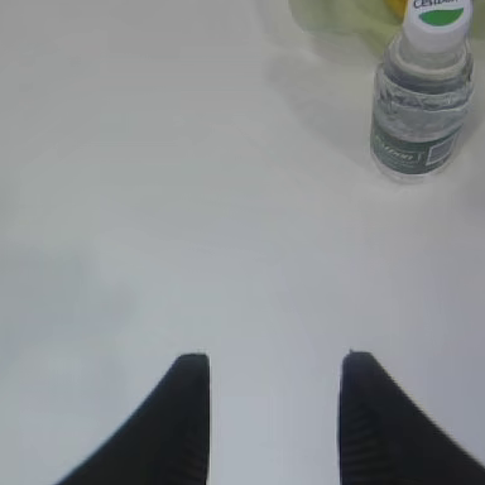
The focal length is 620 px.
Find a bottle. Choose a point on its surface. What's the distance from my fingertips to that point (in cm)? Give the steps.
Where the fingertips would meet: at (272, 399), depth: about 12.0 cm
Bottle: at (422, 90), depth: about 34.6 cm
Ahead = object depth - fingertip depth = 34.6 - 12.0 = 22.6 cm
Right of the fingertips: about 8.7 cm
Down from the fingertips: about -11.2 cm
Distance = sqrt(ahead^2 + right^2 + down^2) = sqrt(22.6^2 + 8.7^2 + (-11.2)^2) = 26.7 cm
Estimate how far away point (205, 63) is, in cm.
52.3
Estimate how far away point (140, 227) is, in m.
0.49
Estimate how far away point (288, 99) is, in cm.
50.1
